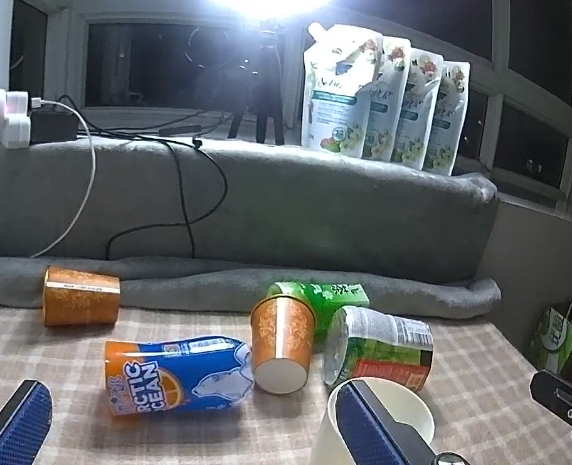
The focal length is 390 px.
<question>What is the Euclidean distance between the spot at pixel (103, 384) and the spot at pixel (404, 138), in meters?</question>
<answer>About 0.596 meters, straight-line.</answer>
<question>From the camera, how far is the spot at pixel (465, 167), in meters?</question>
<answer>1.418 meters from the camera.</answer>
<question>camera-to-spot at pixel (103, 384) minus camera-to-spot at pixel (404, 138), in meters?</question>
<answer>Something like -0.342 meters.</answer>
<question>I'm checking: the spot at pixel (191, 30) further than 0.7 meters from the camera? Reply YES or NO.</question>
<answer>YES</answer>
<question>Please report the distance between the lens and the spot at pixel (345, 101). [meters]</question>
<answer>Around 0.588 meters.</answer>
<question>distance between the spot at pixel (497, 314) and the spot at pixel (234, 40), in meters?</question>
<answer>About 1.045 meters.</answer>
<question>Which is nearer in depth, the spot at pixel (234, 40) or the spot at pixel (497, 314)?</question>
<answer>The closer one is the spot at pixel (497, 314).</answer>
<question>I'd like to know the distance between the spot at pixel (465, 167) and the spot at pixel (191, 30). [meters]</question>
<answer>Close to 1.112 meters.</answer>
